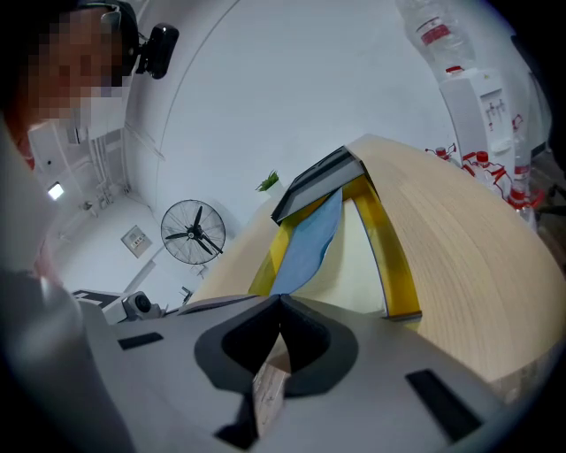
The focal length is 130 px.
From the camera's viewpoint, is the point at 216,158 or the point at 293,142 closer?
the point at 293,142

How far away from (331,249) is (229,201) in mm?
1339

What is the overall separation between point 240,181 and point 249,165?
19.0 centimetres

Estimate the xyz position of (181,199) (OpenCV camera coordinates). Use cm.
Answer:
(-140.4, -42.0, 158.8)

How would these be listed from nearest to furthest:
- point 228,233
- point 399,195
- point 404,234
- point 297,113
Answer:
point 404,234, point 399,195, point 297,113, point 228,233

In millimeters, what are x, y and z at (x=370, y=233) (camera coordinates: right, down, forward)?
(123, 5, 166)

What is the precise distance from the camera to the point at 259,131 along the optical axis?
2.648 ft

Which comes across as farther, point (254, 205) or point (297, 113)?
point (254, 205)

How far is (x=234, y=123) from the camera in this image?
806 mm

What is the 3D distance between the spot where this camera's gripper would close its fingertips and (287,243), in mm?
168

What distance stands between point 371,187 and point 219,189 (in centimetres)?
138.7

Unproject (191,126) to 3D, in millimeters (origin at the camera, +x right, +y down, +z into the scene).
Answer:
(-814, -927, 882)

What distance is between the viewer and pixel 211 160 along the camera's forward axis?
106.9cm

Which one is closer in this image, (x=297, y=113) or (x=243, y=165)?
(x=297, y=113)

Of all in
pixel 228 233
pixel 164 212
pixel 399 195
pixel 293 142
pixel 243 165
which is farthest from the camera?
pixel 164 212

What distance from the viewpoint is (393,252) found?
124 mm

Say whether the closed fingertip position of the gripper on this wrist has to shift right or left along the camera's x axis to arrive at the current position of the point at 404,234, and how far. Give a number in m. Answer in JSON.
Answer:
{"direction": "right", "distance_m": 0.154}

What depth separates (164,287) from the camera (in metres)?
2.134

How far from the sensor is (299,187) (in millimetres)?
368

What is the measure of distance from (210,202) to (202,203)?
0.138 m

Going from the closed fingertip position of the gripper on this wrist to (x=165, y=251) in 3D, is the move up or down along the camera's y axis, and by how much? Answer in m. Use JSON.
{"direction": "down", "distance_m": 0.395}

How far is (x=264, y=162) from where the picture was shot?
3.133 feet

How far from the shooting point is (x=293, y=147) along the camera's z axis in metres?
0.823

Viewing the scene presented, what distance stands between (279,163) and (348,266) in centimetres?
94.2

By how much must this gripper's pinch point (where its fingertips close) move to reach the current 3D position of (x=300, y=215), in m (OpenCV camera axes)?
(0.044, -0.082, 0.168)

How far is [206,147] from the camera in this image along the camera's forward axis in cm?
99.1

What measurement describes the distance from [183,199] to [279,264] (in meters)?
1.968
